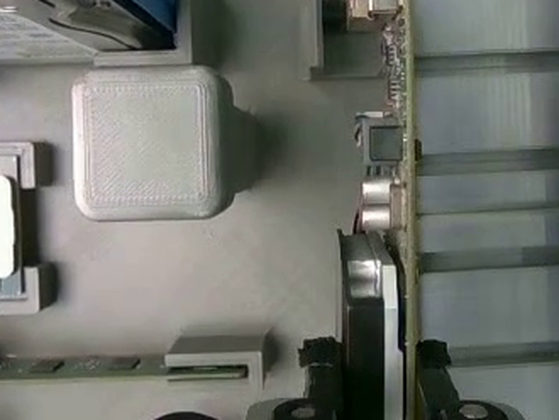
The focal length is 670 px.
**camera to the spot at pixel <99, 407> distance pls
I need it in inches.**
around 10.9 inches

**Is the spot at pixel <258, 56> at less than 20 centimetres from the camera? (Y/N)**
N

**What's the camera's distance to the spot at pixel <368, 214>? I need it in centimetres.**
around 16.0 centimetres

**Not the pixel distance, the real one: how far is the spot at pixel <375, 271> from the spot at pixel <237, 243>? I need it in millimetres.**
around 132 millimetres

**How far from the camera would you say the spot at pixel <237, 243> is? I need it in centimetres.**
around 26.9 centimetres

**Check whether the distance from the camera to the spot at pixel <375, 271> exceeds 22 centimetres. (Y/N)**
N

